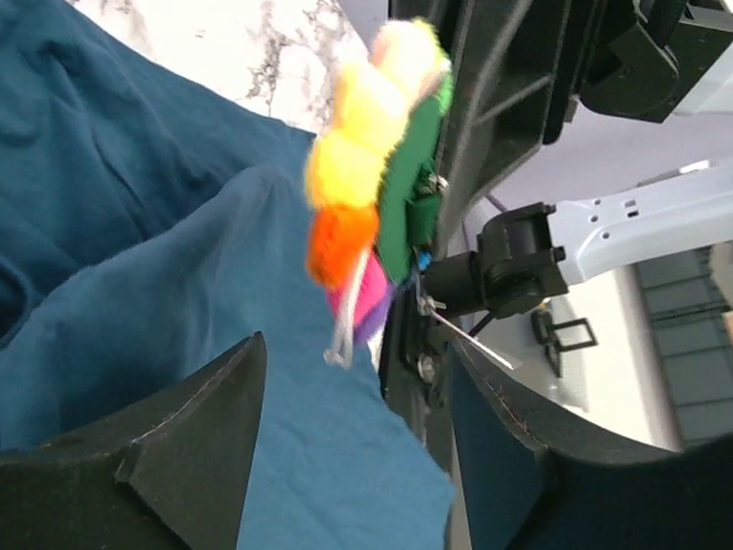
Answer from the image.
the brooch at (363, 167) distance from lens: 0.091 m.
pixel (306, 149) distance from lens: 0.405 m.
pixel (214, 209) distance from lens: 0.186 m.
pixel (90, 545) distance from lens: 0.061 m.
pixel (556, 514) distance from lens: 0.059 m.
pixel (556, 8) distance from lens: 0.147 m.
